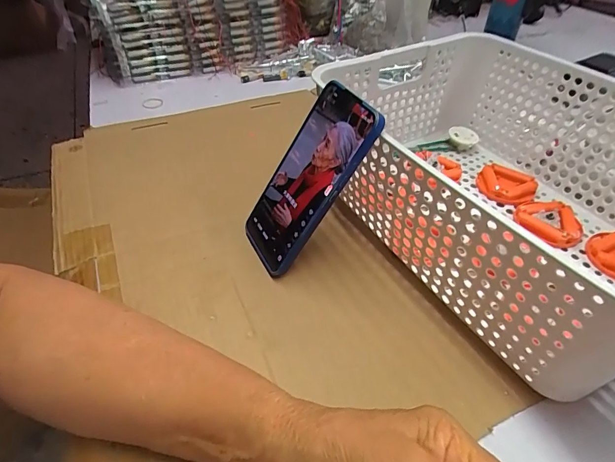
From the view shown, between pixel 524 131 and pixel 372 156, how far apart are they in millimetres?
258

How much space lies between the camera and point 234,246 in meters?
0.381

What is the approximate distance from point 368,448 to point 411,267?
0.689ft

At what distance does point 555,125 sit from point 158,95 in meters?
0.546

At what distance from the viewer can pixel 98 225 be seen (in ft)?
1.274

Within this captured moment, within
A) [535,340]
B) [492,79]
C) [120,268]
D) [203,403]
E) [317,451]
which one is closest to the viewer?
[317,451]

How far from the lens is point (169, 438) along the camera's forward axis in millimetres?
215

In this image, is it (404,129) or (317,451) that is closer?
(317,451)

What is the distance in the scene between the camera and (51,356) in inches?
8.92

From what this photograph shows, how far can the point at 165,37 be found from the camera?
0.613 meters

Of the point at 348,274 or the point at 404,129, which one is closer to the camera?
the point at 348,274

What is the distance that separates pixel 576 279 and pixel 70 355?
29.1 cm

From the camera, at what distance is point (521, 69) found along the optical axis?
17.37 inches

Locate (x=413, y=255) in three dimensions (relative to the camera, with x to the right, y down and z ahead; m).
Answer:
(0.093, 0.021, 0.335)

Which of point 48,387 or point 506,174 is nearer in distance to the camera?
point 48,387

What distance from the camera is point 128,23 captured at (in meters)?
0.590

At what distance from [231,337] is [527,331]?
21.5 cm

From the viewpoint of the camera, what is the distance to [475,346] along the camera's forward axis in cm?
30.9

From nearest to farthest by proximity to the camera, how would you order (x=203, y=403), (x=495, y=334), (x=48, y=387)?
(x=203, y=403) → (x=48, y=387) → (x=495, y=334)

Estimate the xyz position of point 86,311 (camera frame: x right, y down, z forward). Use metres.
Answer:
(-0.147, 0.053, 0.254)

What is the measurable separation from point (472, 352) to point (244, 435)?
0.648ft

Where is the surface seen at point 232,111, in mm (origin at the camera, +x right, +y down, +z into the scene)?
(-116, -185, 591)

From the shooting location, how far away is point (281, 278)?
34.9 centimetres
